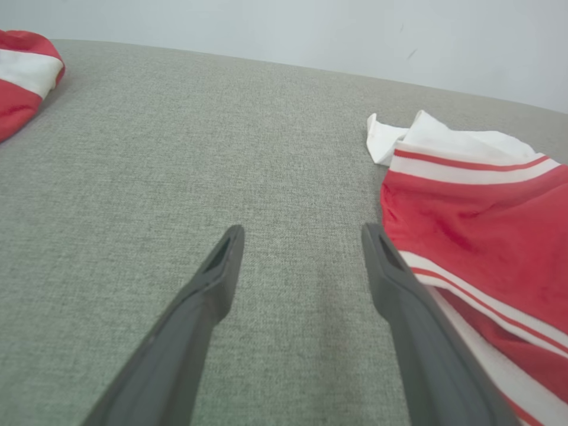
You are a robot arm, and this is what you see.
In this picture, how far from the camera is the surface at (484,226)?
Around 6.2 inches.

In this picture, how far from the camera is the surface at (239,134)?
Around 8.4 inches.

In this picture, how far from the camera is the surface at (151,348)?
Around 2.5 inches.

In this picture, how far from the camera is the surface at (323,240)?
Around 6.1 inches.

